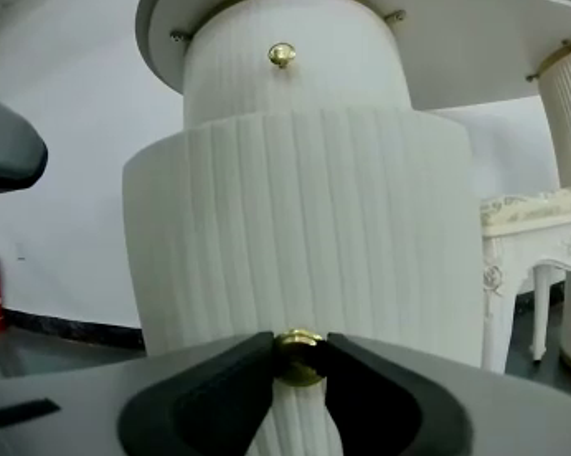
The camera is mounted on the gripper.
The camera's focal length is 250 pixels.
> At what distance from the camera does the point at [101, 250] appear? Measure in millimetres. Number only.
862
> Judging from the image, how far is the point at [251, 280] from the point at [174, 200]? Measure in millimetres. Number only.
59
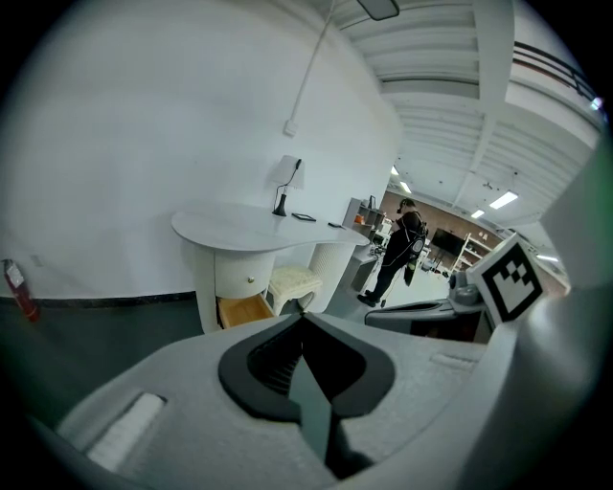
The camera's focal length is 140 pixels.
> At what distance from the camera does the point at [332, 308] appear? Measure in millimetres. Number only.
1397
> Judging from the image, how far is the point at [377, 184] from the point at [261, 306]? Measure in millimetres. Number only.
2150
